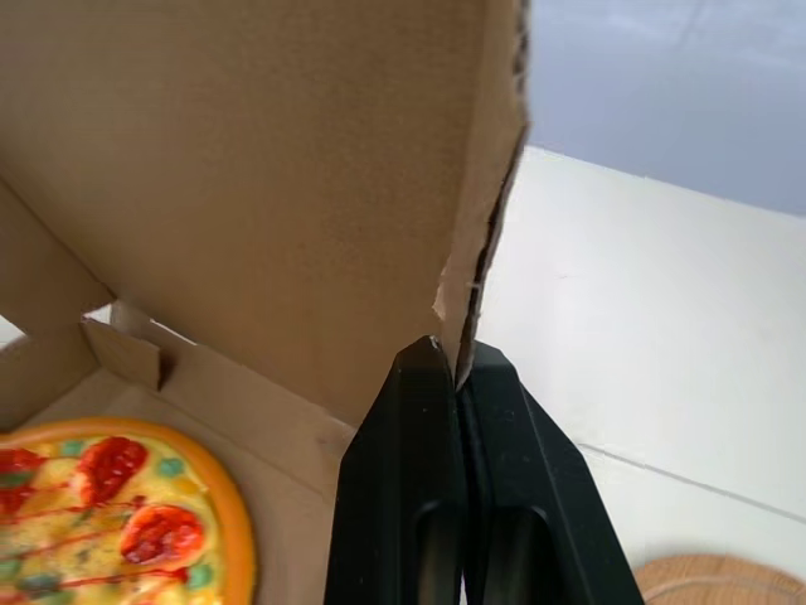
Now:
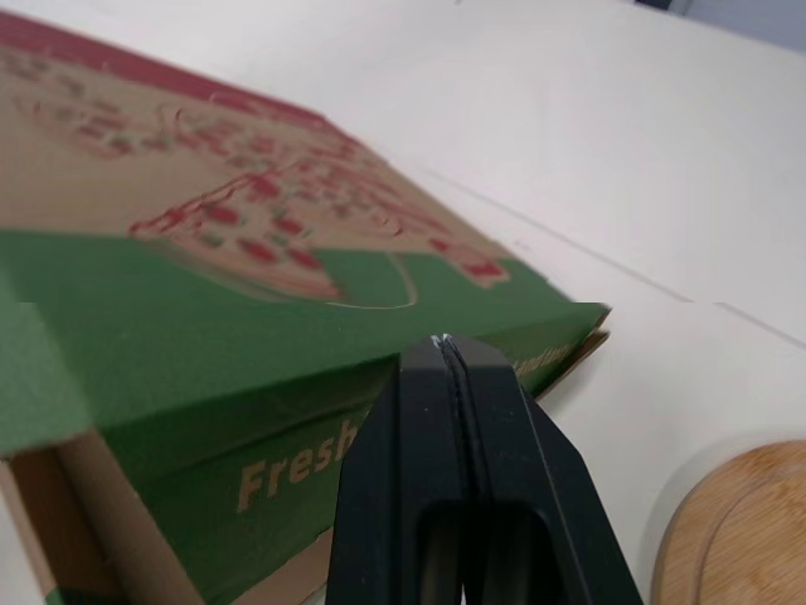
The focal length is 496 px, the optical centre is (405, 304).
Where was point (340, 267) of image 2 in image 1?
out of view
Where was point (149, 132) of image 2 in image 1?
out of view
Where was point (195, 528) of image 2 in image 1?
on the gripper
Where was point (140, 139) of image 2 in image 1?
out of view
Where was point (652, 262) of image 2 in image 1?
hidden
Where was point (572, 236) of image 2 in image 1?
hidden
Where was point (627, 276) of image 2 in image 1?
hidden
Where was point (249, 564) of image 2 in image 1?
on the gripper
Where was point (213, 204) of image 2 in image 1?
out of view
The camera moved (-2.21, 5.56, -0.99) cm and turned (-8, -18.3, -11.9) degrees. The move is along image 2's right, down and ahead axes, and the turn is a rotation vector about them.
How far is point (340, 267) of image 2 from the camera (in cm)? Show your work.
Match in image 1: out of view, so can't triangulate
Depth by eye ≈ 14.3 cm
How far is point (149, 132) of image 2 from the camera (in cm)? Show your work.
Match in image 1: out of view, so can't triangulate
Depth by eye ≈ 16.4 cm
